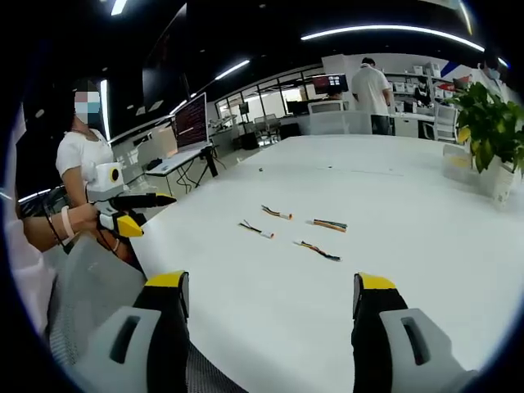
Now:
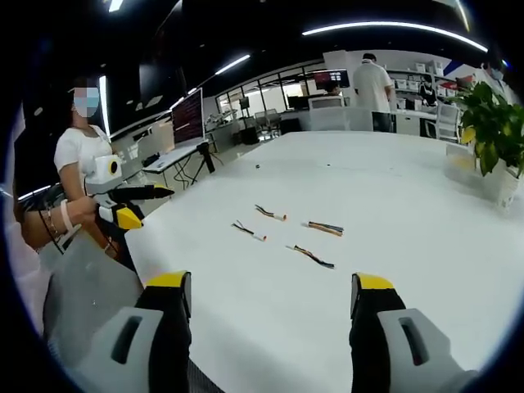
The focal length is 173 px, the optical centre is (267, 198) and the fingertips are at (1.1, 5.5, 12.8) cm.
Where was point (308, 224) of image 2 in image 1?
[313, 221]
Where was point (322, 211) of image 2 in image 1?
[325, 209]
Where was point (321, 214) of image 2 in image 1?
[325, 212]
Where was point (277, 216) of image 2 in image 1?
[283, 215]
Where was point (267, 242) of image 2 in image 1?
[274, 240]
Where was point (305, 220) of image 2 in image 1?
[310, 218]
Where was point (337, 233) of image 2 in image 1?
[341, 229]
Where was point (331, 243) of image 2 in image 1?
[336, 238]
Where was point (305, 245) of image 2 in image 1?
[311, 240]
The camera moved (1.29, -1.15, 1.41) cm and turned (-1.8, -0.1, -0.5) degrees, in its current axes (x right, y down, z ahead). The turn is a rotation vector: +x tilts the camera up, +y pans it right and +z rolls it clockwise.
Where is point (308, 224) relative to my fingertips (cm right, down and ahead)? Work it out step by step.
In image 1: (313, 221)
Lens distortion: small
Without the rotation = (313, 221) rotated by (1.8, 0.1, 0.5) degrees = (313, 216)
Parallax in y = 216 − 224 = -8 px, too small to triangulate
Depth by eye ≈ 31.9 cm
Right of the camera ≈ 7.8 cm
Down from the camera ≈ 4.9 cm
From the fingertips = (right, down, depth) − fingertips = (7.8, 4.9, 31.9) − (1.1, 5.5, 12.8) = (6.7, -0.6, 19.1) cm
Would the fingertips close on that exact spot? no
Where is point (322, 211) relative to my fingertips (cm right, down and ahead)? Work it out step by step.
In image 1: (325, 209)
Lens distortion: small
Without the rotation = (325, 209) rotated by (1.8, 0.1, 0.5) degrees = (325, 204)
Parallax in y = 204 − 211 = -7 px, too small to triangulate
Depth by eye ≈ 34.3 cm
Right of the camera ≈ 11.3 cm
Down from the camera ≈ 2.7 cm
From the fingertips = (right, down, depth) − fingertips = (11.3, 2.7, 34.3) − (1.1, 5.5, 12.8) = (10.2, -2.8, 21.5) cm
Would the fingertips close on that exact spot? no
